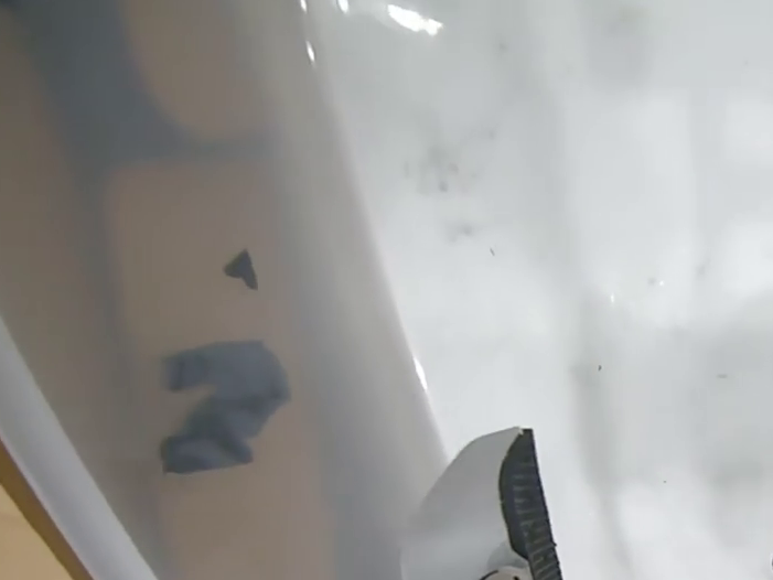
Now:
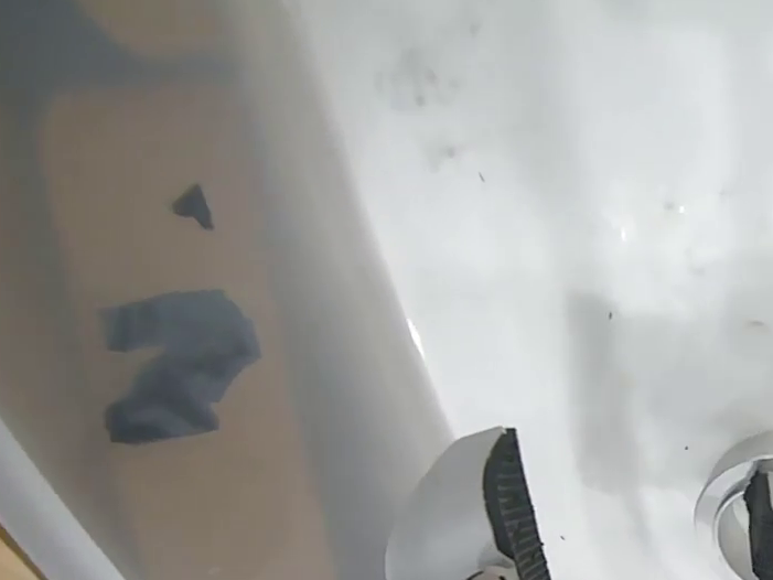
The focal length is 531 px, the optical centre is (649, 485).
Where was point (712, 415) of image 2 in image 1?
[688, 451]
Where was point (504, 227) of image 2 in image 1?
[509, 292]
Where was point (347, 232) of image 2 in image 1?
[369, 292]
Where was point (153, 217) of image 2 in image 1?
[205, 277]
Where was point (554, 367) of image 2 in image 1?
[549, 411]
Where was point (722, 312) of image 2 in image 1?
[696, 365]
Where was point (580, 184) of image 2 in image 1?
[577, 259]
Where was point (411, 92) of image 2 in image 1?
[433, 179]
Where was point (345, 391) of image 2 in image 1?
[360, 431]
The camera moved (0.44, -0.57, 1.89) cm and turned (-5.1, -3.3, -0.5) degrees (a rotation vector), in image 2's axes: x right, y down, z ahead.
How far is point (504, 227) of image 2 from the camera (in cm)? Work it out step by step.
Match in image 1: (509, 292)
Lens distortion: small
With the camera's turn undone = (509, 292) rotated by (5.1, 3.3, 0.5) degrees = (539, 238)
Parallax in x = 539 - 504 = 35 px
Pixels from centre = 539 - 649 = -110 px
Depth = (focal length × move right - pixels from centre × move ahead) / parallax = (531 × 0.44 - (-110) × 1.89) / 35 = (233.64 - (-207.9)) / 35 = 441.54 / 35 = 12.6 cm
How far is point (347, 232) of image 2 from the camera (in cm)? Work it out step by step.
Match in image 1: (369, 292)
Lens distortion: too large to triangulate
Estimated depth ≈ 13.4 cm
